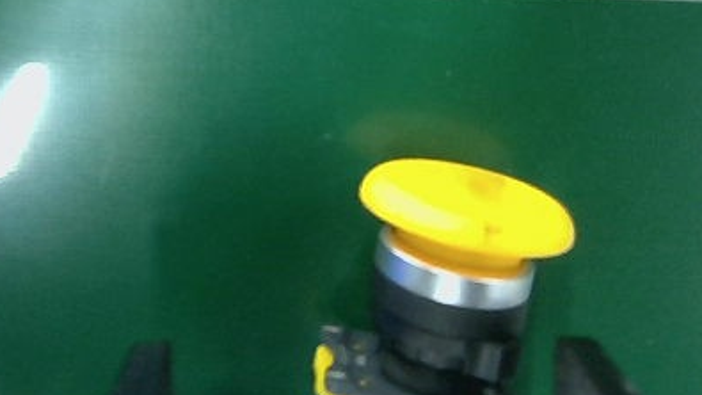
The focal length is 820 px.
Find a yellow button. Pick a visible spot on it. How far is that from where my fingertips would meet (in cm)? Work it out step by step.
Where the fingertips would meet: at (358, 375), depth ≈ 16.0 cm
Yellow button: at (470, 219), depth ≈ 15.3 cm
Forward = object depth − fingertip depth = 15.3 − 16.0 = -0.7 cm
Right of the fingertips ≈ 2.0 cm
Down from the fingertips ≈ -3.1 cm
Distance = √(forward² + right² + down²) = √((-0.7)² + 2.0² + (-3.1)²) = 3.8 cm
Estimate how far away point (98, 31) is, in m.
0.167
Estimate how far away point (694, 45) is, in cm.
16.9
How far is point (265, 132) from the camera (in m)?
0.169
